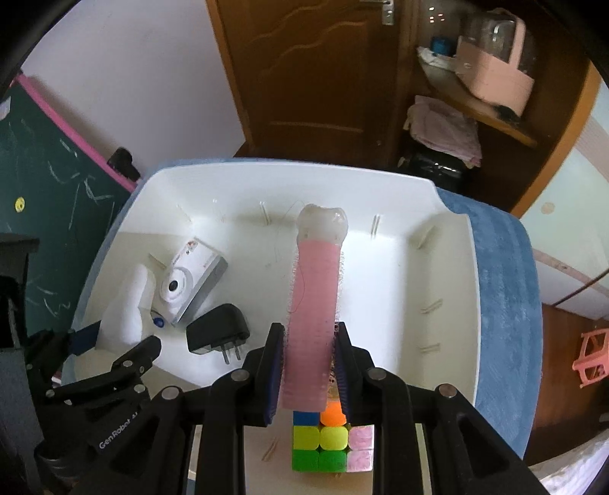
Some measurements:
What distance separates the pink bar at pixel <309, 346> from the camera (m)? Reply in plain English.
The depth of the pink bar at pixel <309, 346> is 0.106 m.

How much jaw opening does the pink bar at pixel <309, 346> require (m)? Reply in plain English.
The pink bar at pixel <309, 346> has a width of 0.021 m.

